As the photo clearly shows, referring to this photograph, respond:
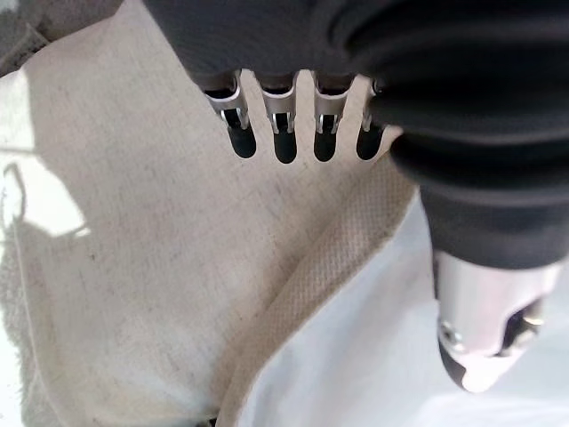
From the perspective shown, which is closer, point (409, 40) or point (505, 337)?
point (409, 40)

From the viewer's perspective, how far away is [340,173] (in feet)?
0.763

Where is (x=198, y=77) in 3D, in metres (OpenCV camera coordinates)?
(-0.029, -0.048, 0.089)

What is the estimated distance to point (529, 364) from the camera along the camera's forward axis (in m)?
0.172

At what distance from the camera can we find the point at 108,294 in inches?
9.77

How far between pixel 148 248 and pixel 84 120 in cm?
15.8

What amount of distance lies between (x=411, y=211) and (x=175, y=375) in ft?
0.711

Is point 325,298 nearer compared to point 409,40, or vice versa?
point 409,40

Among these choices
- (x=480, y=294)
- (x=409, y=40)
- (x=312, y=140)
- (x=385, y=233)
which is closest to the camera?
(x=409, y=40)

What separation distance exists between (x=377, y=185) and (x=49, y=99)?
0.360 meters

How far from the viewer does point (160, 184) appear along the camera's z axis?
0.261m

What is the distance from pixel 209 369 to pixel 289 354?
0.288ft

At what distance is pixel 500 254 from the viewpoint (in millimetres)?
63

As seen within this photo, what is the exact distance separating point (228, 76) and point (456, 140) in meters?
0.079

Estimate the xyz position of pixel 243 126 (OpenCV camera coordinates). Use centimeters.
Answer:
(-2.3, -5.0, 13.5)

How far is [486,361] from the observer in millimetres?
84

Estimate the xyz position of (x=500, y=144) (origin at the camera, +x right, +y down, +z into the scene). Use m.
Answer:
(0.038, -0.015, 0.050)

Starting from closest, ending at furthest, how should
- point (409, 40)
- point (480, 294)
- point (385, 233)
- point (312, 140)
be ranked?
point (409, 40), point (480, 294), point (385, 233), point (312, 140)

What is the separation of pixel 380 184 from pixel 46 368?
0.317 m

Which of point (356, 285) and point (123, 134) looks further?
point (123, 134)

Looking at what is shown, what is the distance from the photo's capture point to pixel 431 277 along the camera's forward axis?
0.178m

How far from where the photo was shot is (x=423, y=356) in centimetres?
17.7

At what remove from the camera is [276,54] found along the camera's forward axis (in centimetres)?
6.7
